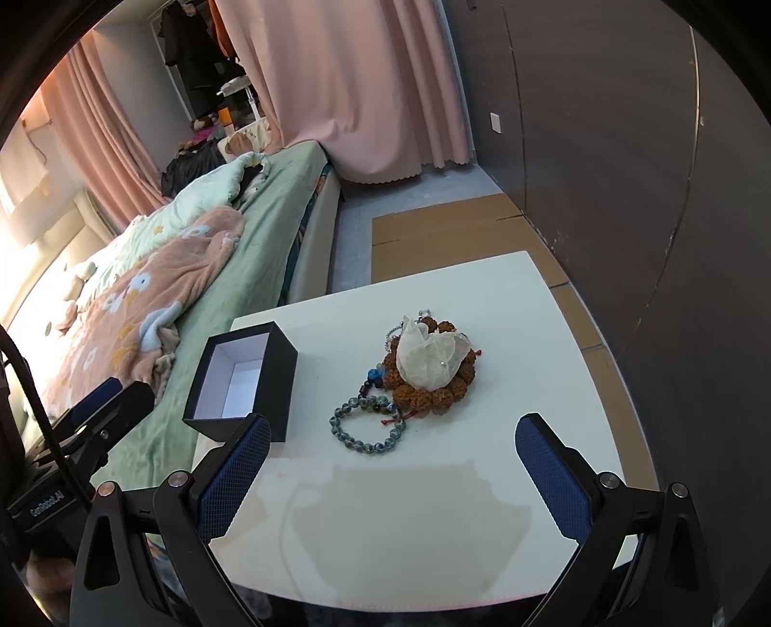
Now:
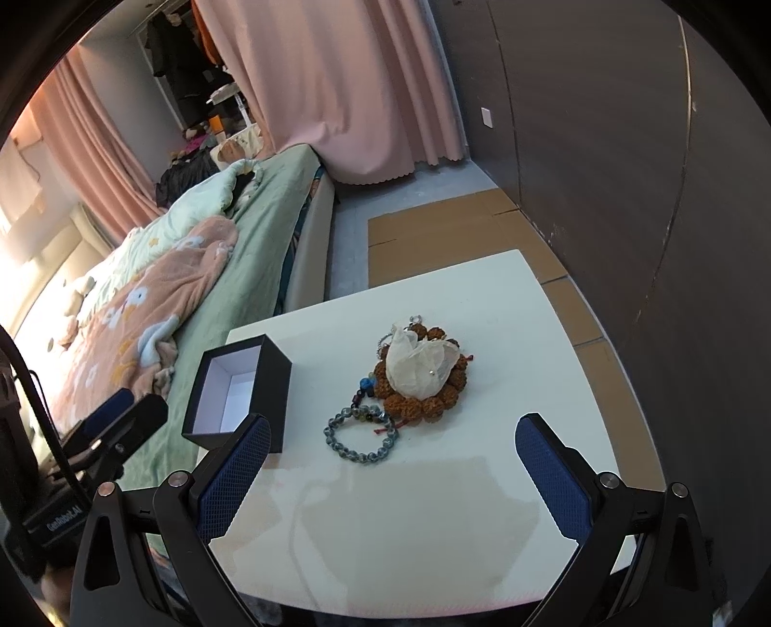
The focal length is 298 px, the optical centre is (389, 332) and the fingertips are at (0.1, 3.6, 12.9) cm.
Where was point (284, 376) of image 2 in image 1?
[290, 366]
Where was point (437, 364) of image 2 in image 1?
[448, 356]
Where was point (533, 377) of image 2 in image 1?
[539, 376]
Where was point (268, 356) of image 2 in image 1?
[275, 343]
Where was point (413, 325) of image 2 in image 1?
[423, 318]
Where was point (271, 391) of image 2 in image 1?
[277, 380]
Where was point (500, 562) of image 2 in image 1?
[494, 564]
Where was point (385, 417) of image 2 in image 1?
[393, 408]
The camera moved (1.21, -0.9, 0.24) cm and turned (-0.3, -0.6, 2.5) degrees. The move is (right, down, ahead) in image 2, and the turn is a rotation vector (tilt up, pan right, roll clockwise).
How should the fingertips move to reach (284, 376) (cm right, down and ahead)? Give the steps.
In image 1: (290, 366)
Lens distortion: too large to triangulate
Depth by eye ≈ 31.8 cm
Right of the camera ≈ -11.9 cm
Down from the camera ≈ 5.0 cm
From the fingertips = (right, down, depth) − fingertips = (-11.9, 5.0, 31.8) − (0.1, 3.6, 12.9) = (-12.0, 1.4, 18.9) cm
Between the fingers? no
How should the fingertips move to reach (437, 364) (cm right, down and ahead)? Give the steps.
In image 1: (448, 356)
Lens distortion: small
Without the rotation = (448, 356) rotated by (0.3, 0.6, -2.5) degrees = (452, 352)
Disparity in x = 452 − 437 = 15 px
Pixels from centre = 452 − 389 = 63 px
Depth = (focal length × move right − pixels from centre × move ahead) / disparity = (298 × 1.21 − 63 × 0.24) / 15 = (360.58 − 15.12) / 15 = 345.46 / 15 = 23.0 cm
Right of the camera = (x − centre x) × depth / focal length = (437 − 389) × 23.0 / 298 = 3.7 cm
Down from the camera = (y − centre y) × depth / focal length = (364 − 332) × 23.0 / 298 = 2.5 cm
From the fingertips = (right, down, depth) − fingertips = (3.7, 2.5, 23.0) − (0.1, 3.6, 12.9) = (3.6, -1.1, 10.1) cm
Between the fingers? no
